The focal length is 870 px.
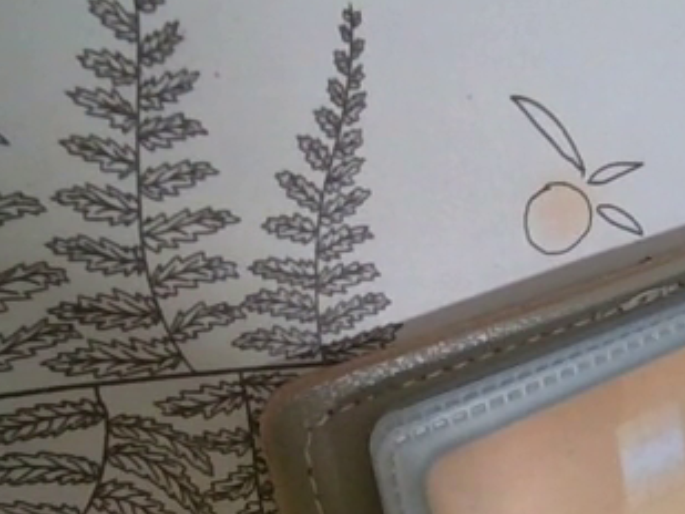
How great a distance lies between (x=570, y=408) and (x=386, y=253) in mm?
25

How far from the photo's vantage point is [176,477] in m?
0.08

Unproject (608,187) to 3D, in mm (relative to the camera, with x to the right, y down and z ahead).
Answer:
(29, -8, 95)

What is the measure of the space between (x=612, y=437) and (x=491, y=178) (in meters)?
0.03

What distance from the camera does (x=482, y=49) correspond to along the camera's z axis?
0.287ft

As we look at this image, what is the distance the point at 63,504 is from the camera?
0.08 metres

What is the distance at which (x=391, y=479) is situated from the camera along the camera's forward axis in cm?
8.1

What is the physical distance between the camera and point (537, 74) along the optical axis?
0.09 meters

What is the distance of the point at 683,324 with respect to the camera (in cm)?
9.1

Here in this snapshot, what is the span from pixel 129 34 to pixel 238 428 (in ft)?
0.12

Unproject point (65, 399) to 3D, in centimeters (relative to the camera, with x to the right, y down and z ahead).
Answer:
(-2.5, 1.3, 7.7)

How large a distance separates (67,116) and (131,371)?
0.02 meters

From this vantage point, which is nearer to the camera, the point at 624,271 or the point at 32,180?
the point at 32,180

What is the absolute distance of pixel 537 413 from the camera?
8.5cm

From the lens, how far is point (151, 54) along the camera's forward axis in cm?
7.6

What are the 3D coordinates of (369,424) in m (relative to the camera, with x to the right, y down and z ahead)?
(0.003, 0.017, 0.085)

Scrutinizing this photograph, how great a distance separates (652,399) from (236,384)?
0.04m

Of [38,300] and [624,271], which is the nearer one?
[38,300]

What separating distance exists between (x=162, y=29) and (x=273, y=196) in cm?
1.7

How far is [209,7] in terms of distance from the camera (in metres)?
0.08
